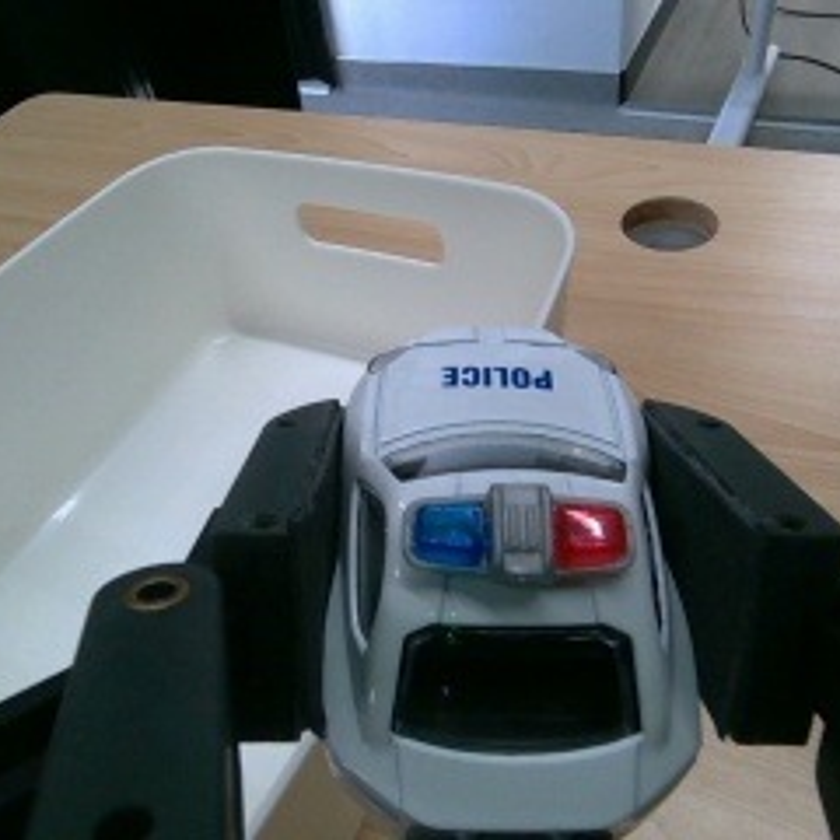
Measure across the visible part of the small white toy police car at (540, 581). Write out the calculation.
Real size ~ 3.6 cm
Edge pixels: (334, 581), (670, 581)
Size in pixels = 670 - 334 = 336 px
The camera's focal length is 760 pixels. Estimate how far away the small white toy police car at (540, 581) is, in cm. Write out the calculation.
Distance = focal length * real size / size in pixels = 760 * 3.6 / 336 = 8.1 cm
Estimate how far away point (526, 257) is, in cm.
28.3
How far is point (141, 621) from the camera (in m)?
0.063
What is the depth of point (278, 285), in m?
0.358
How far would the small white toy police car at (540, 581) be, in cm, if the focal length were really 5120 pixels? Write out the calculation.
Distance = focal length * real size / size in pixels = 5120 * 3.6 / 336 = 54.9 cm
